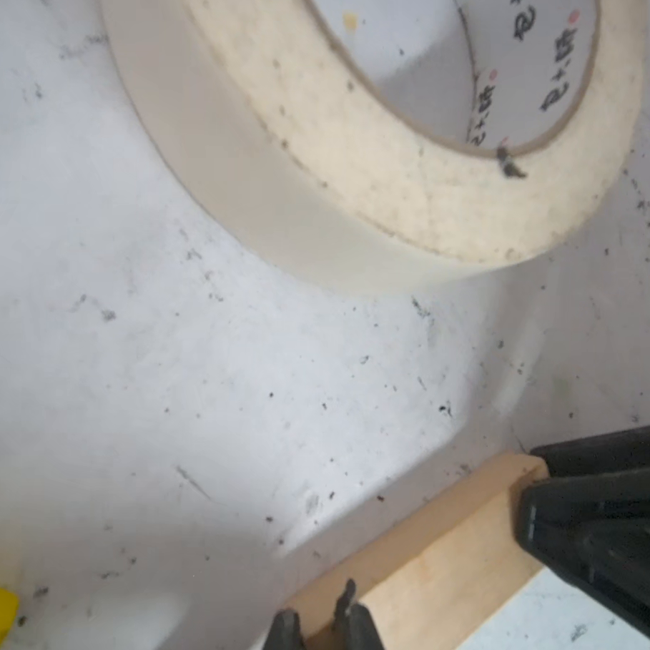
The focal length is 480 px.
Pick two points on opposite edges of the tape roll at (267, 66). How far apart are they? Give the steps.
Real size ≈ 10.6 cm
Edges: (143, 122), (634, 122)
Apparent size = 634 − 143 = 491 px
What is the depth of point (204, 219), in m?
0.101
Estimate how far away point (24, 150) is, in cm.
8.6
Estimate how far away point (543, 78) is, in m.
0.114
